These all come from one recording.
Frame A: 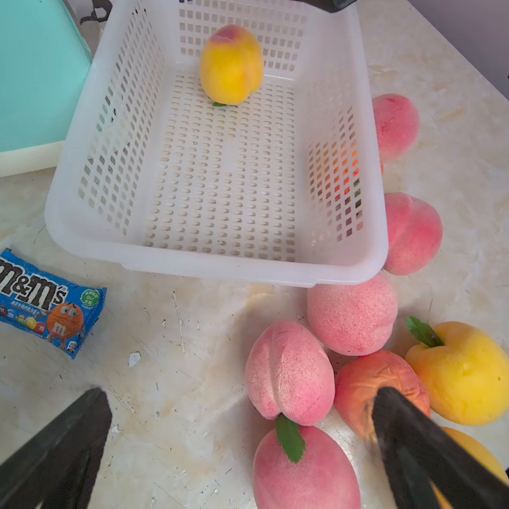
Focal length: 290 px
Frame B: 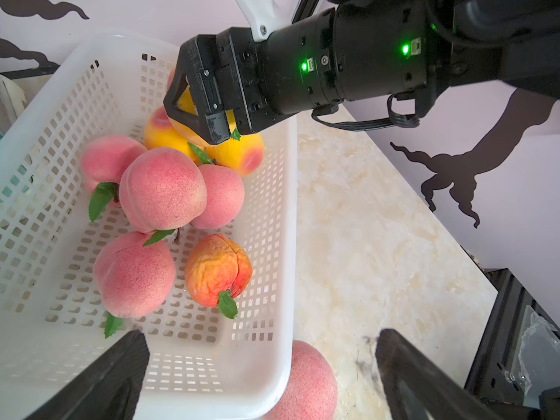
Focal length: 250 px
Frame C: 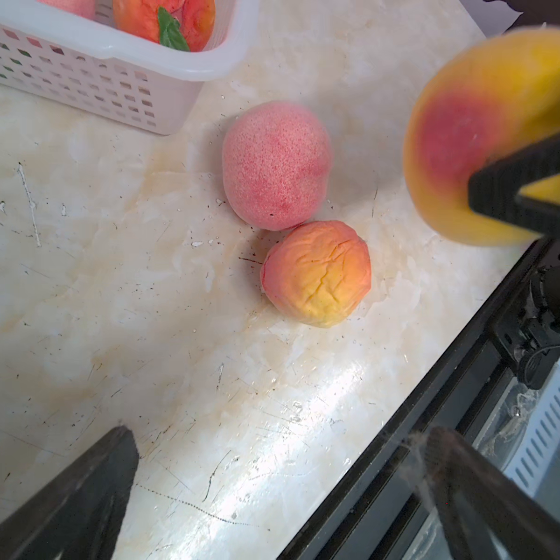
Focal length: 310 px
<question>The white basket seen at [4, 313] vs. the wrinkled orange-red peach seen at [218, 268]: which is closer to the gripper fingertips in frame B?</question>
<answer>The wrinkled orange-red peach.</answer>
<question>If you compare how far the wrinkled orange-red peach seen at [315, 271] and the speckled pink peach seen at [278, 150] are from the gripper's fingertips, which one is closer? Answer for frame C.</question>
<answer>The wrinkled orange-red peach.</answer>
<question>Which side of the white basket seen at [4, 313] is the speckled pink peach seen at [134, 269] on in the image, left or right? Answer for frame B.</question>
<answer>Right.</answer>
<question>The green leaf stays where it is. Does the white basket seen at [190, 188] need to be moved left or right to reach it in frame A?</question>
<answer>Right.</answer>
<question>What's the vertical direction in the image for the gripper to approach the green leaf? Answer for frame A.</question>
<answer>Down.</answer>
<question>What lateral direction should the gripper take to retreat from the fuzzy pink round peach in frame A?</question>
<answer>Left.</answer>
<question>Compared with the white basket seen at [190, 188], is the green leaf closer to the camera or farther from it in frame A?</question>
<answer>Closer.</answer>
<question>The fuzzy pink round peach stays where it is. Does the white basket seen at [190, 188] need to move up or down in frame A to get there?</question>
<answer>Down.</answer>
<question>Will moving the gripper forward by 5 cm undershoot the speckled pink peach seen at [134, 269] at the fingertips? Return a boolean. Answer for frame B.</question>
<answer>True</answer>
